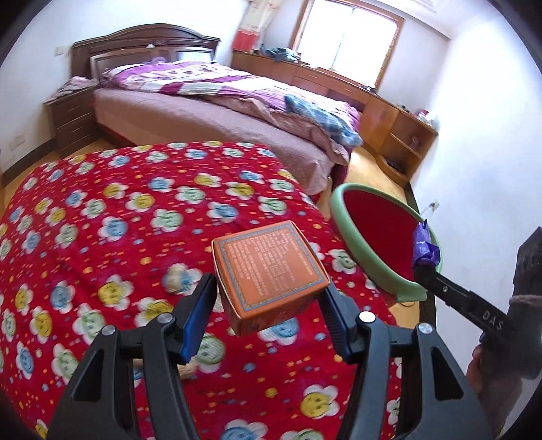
Q: Report the depth value at the spot at pixel (x=189, y=340). No need to be exact. Reply in plain English.
A: Measured from the camera, the spot at pixel (x=189, y=340) is 68 millimetres away.
Q: Checking: how far is the spot at pixel (x=424, y=108) from my camera right now? No need to be exact. Reply in plain English.
A: Relative to the camera, the spot at pixel (x=424, y=108) sits at a depth of 2095 millimetres.
Q: How far is the spot at pixel (x=287, y=138) from the spot at pixel (x=189, y=340)? No need to be exact. Reply in plain English.
A: The actual distance between the spot at pixel (x=287, y=138) and the spot at pixel (x=189, y=340) is close to 806 millimetres.
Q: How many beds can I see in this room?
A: There is one bed.
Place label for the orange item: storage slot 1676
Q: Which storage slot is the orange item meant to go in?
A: It should go in storage slot 1676.
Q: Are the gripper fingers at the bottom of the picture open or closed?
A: The gripper is open, with its two fingers spread apart.
Q: Distance of the spot at pixel (x=345, y=286) from the lens? No need to be exact. Reply in plain English.
A: The distance between the lens and the spot at pixel (x=345, y=286) is 228 millimetres.
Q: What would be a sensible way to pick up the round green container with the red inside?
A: Grasp it by its rim and keep it steady as you lift.
